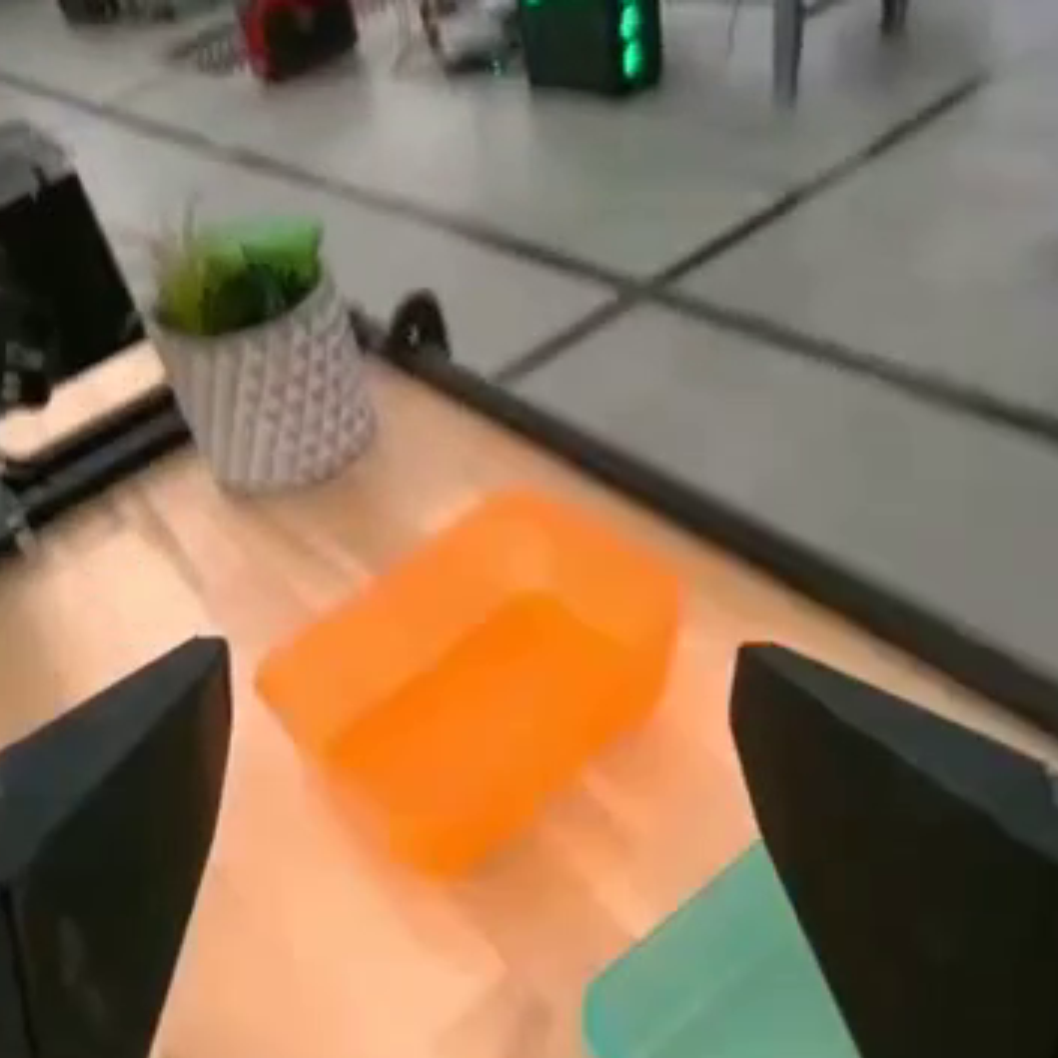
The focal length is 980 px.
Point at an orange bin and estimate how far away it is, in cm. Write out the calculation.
Location: (466, 678)
Edge pixels: (337, 785), (649, 552)
Span in pixels = sqrt((649 - 337)**2 + (785 - 552)**2) = 389 px
Real span ~ 19.2 cm
Depth = focal length * real span / span in pixels = 980 * 19.2 / 389 = 48.4 cm
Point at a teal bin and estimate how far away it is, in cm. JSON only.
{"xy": [711, 1005], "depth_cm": 37.6}
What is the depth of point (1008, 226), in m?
2.40
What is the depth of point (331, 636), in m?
0.51
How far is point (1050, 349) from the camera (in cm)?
201.4
